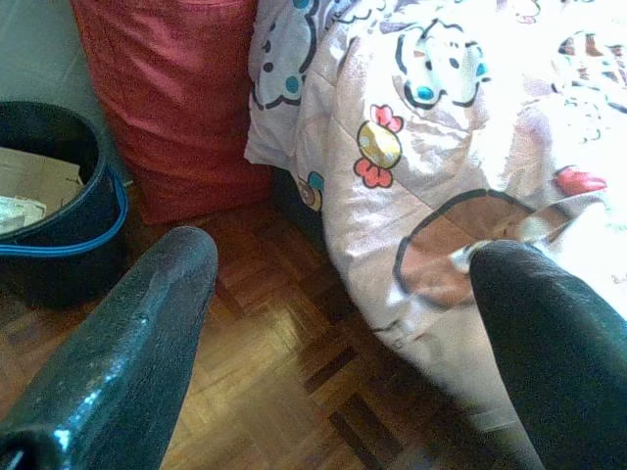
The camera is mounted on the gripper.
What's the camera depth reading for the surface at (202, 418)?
0.669m
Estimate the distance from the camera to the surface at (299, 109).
0.653m
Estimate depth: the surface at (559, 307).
0.070m
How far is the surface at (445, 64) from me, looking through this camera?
0.543m
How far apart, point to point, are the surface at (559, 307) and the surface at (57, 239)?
0.646m
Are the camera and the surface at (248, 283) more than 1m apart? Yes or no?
no
